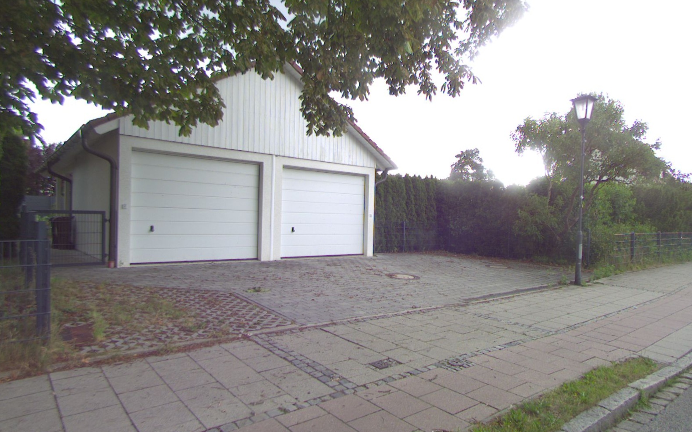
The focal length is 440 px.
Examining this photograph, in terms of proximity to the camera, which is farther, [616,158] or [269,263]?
[616,158]

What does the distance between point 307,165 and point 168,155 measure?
3.35 meters

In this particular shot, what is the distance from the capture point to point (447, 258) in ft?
43.8

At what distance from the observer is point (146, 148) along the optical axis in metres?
8.99

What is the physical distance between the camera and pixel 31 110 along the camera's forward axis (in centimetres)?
549

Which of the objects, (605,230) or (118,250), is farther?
(605,230)

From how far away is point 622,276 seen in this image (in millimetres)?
10809

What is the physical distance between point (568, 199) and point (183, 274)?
1242 centimetres

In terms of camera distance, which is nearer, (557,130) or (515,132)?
(557,130)

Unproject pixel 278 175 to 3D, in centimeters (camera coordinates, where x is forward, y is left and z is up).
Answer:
(1073, 162, 94)

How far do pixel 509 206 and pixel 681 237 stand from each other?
7.15m

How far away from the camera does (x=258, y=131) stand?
10.4m

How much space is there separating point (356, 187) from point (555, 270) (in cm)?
574

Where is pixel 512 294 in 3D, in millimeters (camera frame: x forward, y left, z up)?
(8186, -3167, -1444)

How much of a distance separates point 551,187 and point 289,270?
32.3 feet

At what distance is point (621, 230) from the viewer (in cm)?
1351

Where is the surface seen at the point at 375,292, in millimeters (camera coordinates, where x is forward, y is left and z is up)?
(7538, -520, -1270)

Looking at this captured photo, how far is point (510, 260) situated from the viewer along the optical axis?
44.0 feet

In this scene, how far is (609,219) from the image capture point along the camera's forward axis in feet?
49.9

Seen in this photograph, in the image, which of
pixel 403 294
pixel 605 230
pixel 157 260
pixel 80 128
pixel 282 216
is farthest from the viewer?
pixel 605 230

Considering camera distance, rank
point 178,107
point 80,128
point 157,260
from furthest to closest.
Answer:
point 157,260 > point 80,128 > point 178,107

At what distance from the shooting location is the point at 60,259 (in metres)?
9.71

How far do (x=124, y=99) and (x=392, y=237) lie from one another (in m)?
10.9
